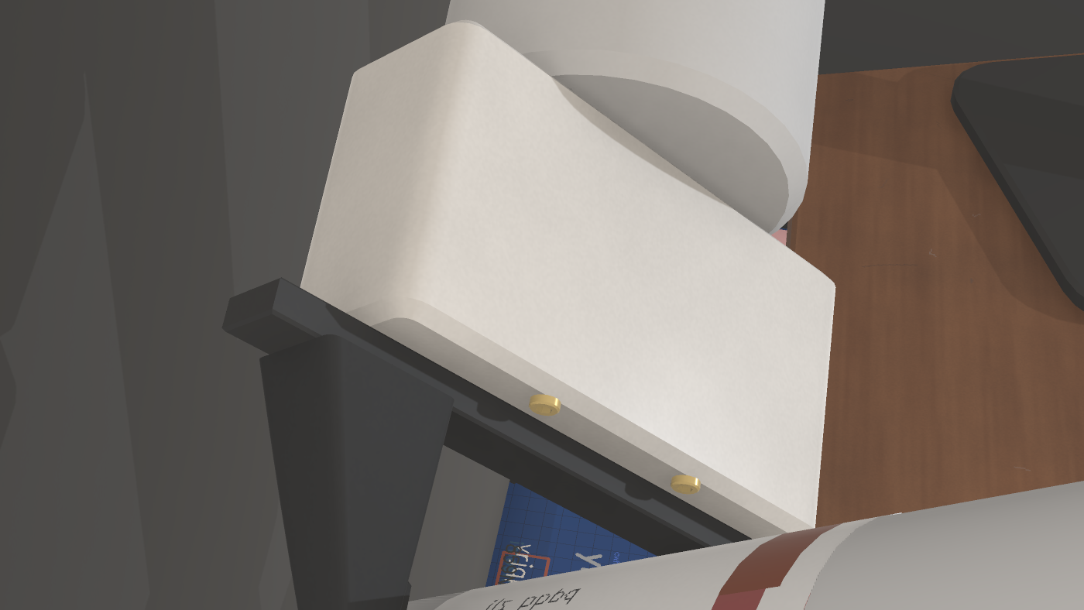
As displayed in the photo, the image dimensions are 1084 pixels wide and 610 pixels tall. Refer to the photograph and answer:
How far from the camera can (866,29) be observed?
64.5cm

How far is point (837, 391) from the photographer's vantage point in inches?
25.08

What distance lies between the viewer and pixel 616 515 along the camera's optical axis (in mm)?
294

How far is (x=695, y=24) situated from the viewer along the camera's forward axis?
290 mm

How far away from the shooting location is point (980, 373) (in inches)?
25.46

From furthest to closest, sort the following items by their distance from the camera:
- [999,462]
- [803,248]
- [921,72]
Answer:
[921,72] > [803,248] > [999,462]

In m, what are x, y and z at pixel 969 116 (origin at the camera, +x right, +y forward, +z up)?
(0.185, 0.751, 0.082)

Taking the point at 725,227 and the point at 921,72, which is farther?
the point at 921,72

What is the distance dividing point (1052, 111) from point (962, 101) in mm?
39

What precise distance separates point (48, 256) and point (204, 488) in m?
0.158

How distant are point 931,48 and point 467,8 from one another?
1.271 ft

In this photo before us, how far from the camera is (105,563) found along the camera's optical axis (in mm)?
428

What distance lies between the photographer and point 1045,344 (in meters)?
0.660

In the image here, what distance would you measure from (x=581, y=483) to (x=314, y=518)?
53 mm

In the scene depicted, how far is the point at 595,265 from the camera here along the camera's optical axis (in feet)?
0.925

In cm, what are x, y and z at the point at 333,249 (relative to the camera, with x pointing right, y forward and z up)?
(-3.3, 27.1, 0.9)

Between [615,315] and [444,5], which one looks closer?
[615,315]

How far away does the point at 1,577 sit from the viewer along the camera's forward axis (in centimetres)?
36.2

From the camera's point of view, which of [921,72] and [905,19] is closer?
[905,19]

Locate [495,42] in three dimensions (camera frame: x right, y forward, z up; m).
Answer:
(-0.007, 0.277, 0.042)

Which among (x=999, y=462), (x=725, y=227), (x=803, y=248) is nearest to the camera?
(x=725, y=227)

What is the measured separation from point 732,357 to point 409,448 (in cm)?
7.2

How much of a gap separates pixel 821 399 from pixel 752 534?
0.095 ft
